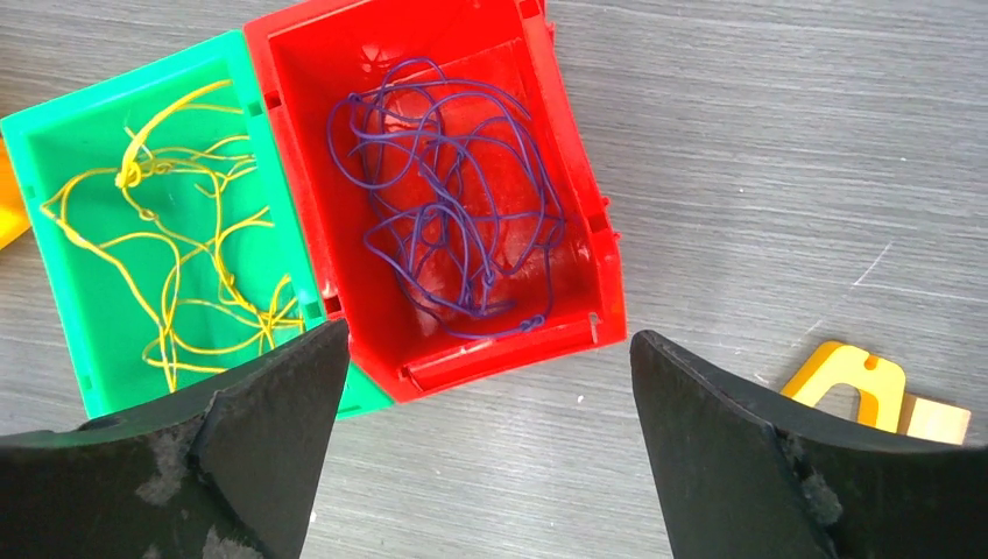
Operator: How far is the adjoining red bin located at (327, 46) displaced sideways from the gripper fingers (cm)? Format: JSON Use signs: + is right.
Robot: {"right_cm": -7.3}
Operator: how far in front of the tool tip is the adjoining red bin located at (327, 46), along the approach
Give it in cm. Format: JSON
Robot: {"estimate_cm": 14.0}
